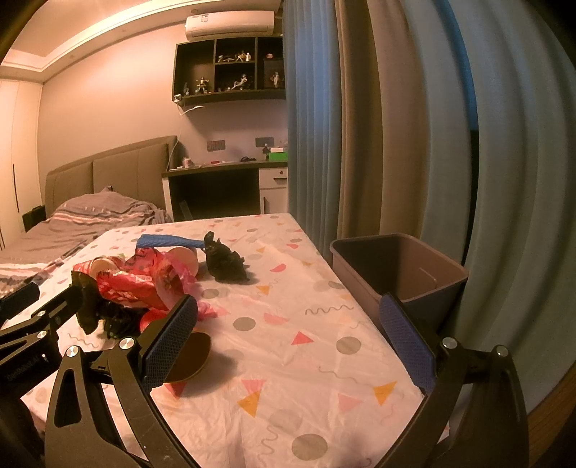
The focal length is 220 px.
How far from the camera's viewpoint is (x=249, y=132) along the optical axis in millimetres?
1915

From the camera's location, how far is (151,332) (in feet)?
0.234

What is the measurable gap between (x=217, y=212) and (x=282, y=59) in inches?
58.66

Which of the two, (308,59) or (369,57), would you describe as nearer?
(369,57)

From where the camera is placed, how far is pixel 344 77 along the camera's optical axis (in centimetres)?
49.5

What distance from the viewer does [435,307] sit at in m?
0.295

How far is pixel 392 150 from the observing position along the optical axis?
47.5 centimetres

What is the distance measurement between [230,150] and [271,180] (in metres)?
0.706

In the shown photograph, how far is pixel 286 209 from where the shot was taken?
1.631m

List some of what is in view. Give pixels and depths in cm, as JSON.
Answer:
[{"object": "curtain", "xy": [396, 126], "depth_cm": 44.0}]

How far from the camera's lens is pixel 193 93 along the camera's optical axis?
154.8cm

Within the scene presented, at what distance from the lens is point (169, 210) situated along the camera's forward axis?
1.481m

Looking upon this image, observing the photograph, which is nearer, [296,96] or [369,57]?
[369,57]

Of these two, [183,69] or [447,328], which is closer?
[447,328]

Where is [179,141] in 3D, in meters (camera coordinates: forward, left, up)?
(1.783, 1.019, 0.892)

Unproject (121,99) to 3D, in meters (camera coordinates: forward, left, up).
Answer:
(1.450, 1.667, 1.376)

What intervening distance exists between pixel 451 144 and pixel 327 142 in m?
0.470

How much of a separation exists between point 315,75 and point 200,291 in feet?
3.015
